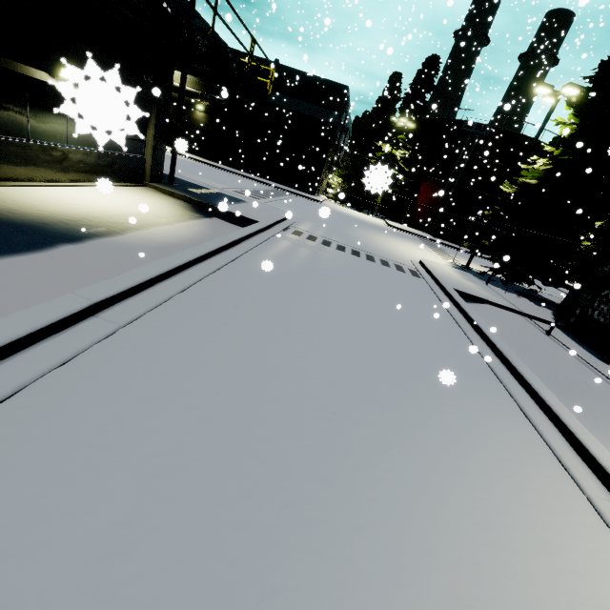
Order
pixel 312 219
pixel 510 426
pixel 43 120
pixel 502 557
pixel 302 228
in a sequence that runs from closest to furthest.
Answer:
pixel 502 557 < pixel 510 426 < pixel 43 120 < pixel 302 228 < pixel 312 219

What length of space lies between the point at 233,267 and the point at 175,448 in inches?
208

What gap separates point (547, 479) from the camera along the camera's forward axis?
4.03m

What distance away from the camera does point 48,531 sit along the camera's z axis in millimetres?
2059

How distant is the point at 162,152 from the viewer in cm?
1279

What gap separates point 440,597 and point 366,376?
278 centimetres

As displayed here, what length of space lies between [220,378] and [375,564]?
2.44 m

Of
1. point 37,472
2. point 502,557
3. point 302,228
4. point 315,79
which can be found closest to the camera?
point 37,472

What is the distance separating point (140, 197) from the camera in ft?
34.8

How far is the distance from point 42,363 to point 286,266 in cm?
642

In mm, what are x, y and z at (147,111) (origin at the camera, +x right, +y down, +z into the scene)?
(-5919, -7279, 11445)

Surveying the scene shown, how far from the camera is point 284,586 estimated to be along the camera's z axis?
2168mm

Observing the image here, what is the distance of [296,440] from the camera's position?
336 centimetres

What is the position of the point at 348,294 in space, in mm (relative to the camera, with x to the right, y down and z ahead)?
(1182, -273, 8312)

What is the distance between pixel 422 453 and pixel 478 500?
2.29ft

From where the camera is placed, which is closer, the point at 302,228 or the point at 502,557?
the point at 502,557

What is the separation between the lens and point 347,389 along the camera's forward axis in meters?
4.47

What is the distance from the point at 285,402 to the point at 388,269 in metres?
10.2

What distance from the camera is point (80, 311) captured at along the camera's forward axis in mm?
3877

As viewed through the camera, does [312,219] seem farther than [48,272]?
Yes

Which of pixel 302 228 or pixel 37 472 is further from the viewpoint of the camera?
pixel 302 228

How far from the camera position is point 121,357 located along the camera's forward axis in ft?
12.1

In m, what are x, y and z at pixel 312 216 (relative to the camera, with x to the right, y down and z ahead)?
(0.48, -5.92, 20.48)
